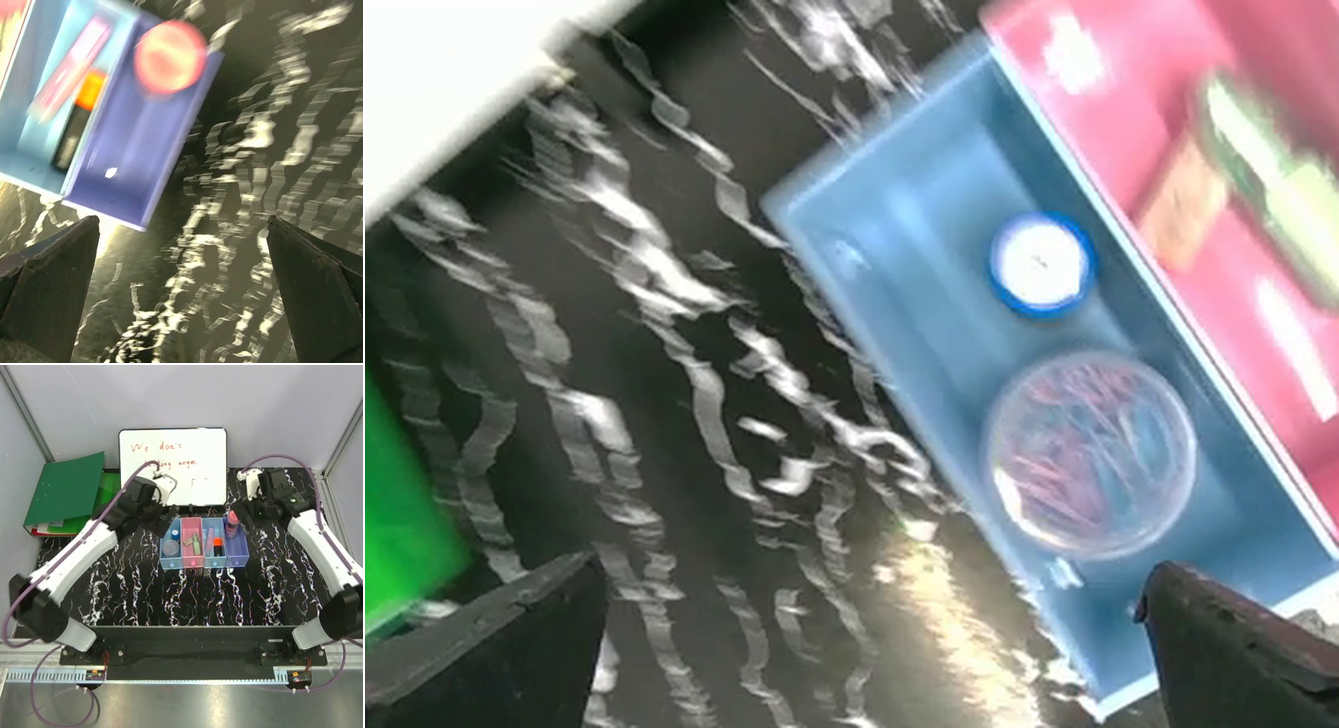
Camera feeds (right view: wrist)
| the blue-capped bottle at pixel column 1038, row 263 grasp width (inches) | 1.1 |
